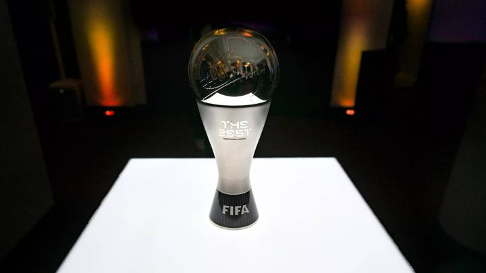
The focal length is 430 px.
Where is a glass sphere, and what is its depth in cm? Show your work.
Pixel: (233, 67)
Edges: (189, 67), (278, 69)
Apparent size = √((278 − 189)² + (69 − 67)²) = 89 px
True size ≈ 13.1 cm
Depth = focal length × true size / apparent size = 430 × 13.1 / 89 = 63.3 cm
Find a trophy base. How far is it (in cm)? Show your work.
Pixel: (233, 210)
Edges: (210, 210), (257, 210)
Apparent size = 257 − 210 = 47 px
True size ≈ 7.7 cm
Depth = focal length × true size / apparent size = 430 × 7.7 / 47 = 70.4 cm
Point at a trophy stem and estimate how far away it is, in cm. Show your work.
Pixel: (234, 159)
Edges: (234, 108), (234, 228)
Apparent size = 228 − 108 = 120 px
True size ≈ 18.7 cm
Depth = focal length × true size / apparent size = 430 × 18.7 / 120 = 67.0 cm
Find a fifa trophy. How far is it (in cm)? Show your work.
Pixel: (233, 112)
Edges: (233, 27), (234, 227)
Apparent size = √((234 − 233)² + (227 − 27)²) = 200 px
True size ≈ 29.7 cm
Depth = focal length × true size / apparent size = 430 × 29.7 / 200 = 63.9 cm
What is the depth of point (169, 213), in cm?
75.7
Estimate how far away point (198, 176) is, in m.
0.879
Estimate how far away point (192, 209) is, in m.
0.767
